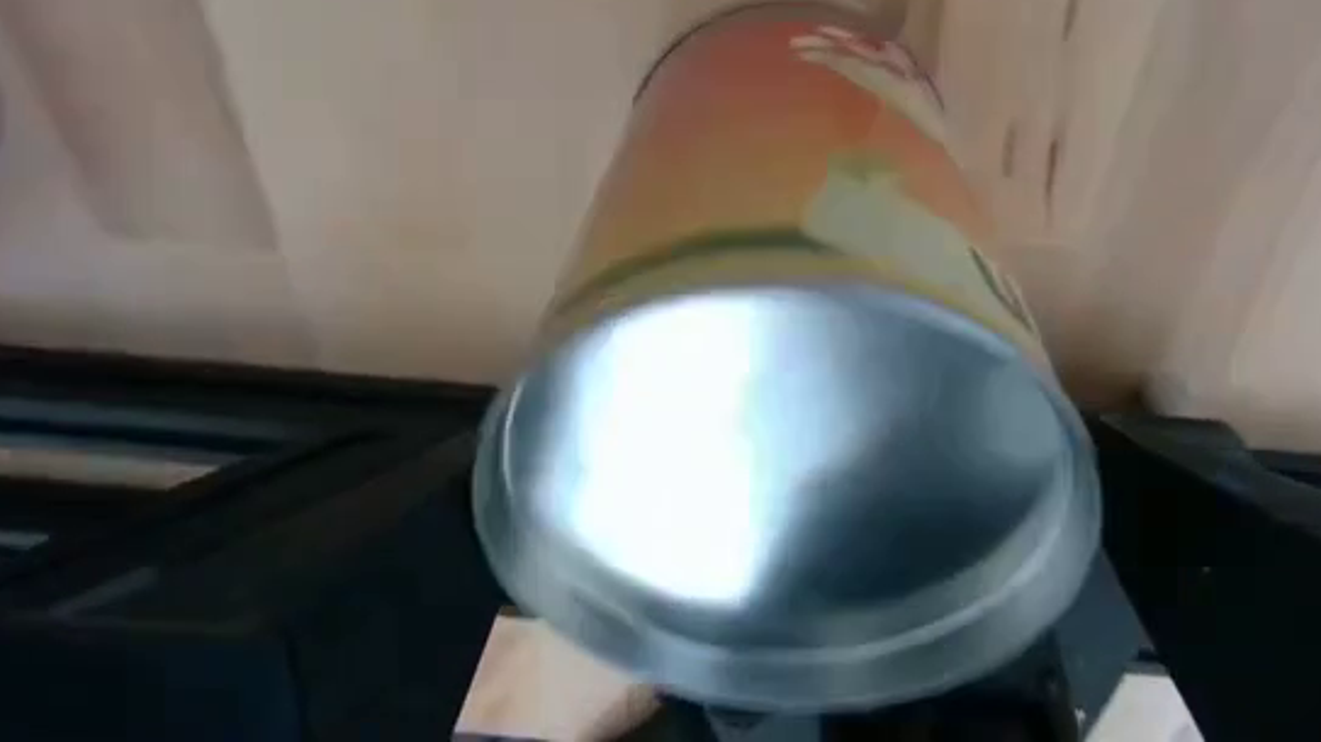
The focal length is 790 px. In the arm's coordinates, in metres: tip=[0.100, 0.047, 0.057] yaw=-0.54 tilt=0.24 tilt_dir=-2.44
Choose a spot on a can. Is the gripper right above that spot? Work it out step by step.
Can: at (789, 497)
Where the gripper would land: (816, 443)
Gap right in the image ≈ -0.004 m
Gap up in the image ≈ 0.012 m (measured in the arm's xy plane; from this camera angle, the point appears below the landing spot)
Image right, in the arm's axes = (cos(yaw), sin(yaw)) = (cos(-0.54), sin(-0.54)) = (0.858, -0.514)
Image up, in the arm's axes = (-sin(yaw), cos(yaw)) = (0.514, 0.858)
Move = gap right * image right + gap up * image up = -0.004 * (0.858, -0.514) + 0.012 * (0.514, 0.858) = (0.003, 0.012) m
New position = tip + move = (0.100, 0.047) + (0.003, 0.012) = (0.103, 0.059) m
Distance to move = sqrt(0.003^2 + 0.012^2) = 0.012 m
Lined up (within 0.02 m)? 0.012 < 0.02, so yes
